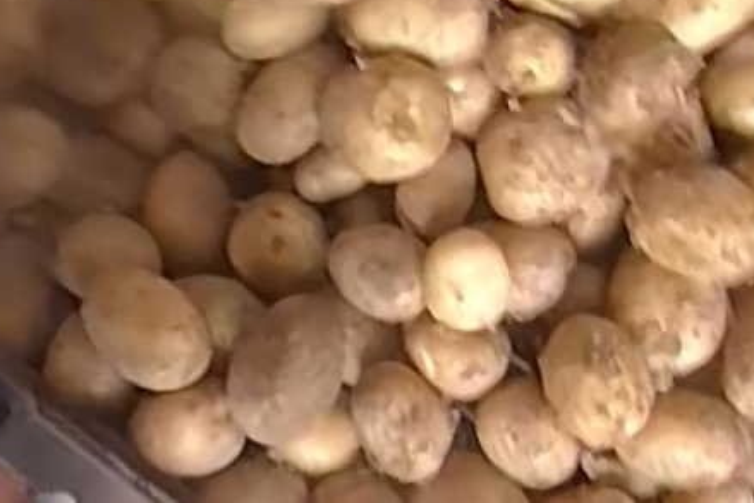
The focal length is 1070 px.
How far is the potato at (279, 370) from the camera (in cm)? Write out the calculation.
Edge pixels: (286, 298), (286, 440)
Physical span: about 6.4 cm
Span in the image = 440 - 298 = 142 px
Depth = focal length * physical span / span in the image = 1070 * 6.4 / 142 = 48.2 cm
